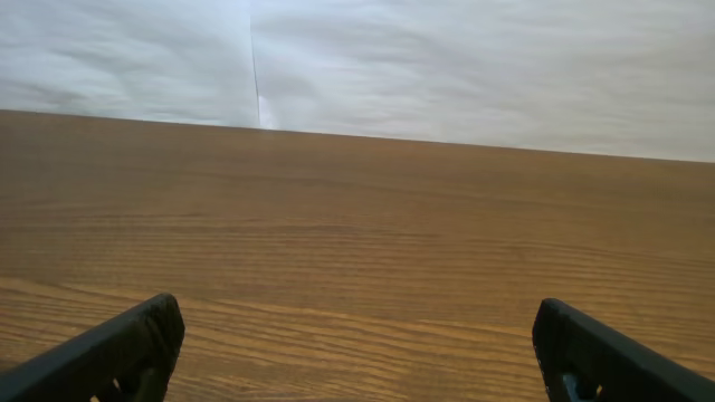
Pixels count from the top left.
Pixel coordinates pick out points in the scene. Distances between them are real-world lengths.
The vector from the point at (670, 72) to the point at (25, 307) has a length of 82.2 cm.
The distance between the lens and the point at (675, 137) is 58.6 cm.
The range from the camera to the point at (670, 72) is 53.2 cm.
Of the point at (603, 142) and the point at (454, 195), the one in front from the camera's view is the point at (454, 195).
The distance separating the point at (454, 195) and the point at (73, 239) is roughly 44.3 cm.
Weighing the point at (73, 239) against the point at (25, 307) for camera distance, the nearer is the point at (25, 307).
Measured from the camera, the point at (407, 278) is 35.2 cm away.
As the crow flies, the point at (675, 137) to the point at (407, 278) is 55.2 cm.
